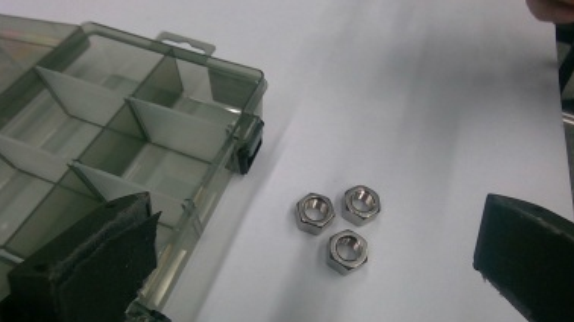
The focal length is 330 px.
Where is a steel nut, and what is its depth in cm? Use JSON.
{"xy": [315, 211], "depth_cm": 20.0}
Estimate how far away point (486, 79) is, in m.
0.28
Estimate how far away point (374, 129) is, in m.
0.24
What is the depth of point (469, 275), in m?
0.19
